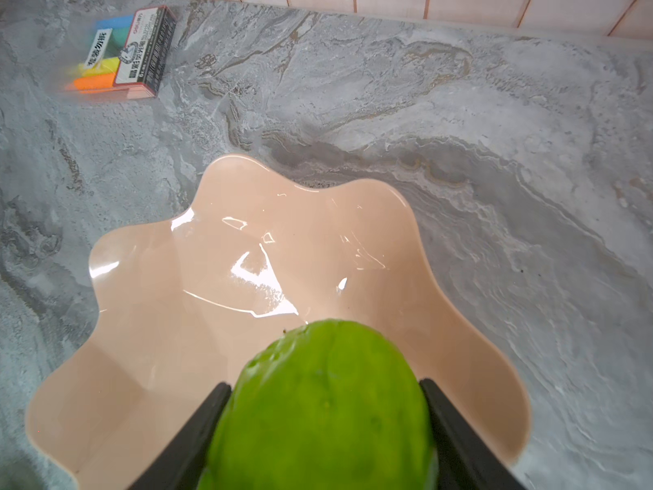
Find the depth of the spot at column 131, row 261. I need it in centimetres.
Around 17.5 centimetres
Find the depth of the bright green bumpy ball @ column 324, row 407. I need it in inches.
Around 2.7 inches
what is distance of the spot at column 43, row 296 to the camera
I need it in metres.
Around 0.258 metres
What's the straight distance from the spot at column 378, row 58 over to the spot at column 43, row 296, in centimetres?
Around 37.5 centimetres
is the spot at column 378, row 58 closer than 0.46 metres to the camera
Yes
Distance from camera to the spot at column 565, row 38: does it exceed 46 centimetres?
No
